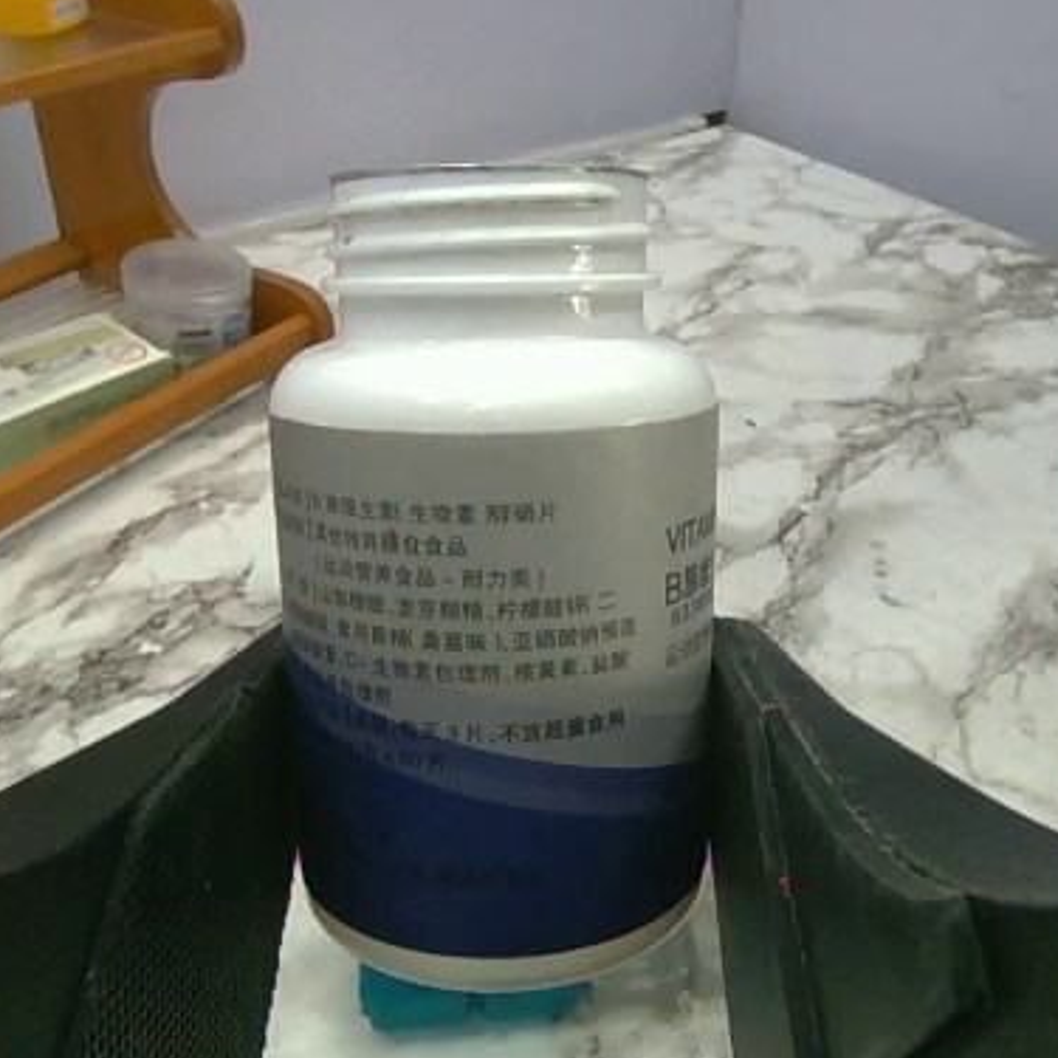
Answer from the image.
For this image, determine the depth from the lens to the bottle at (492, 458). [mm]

102 mm

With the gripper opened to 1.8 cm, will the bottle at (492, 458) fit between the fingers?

no

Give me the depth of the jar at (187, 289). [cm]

51.2 cm

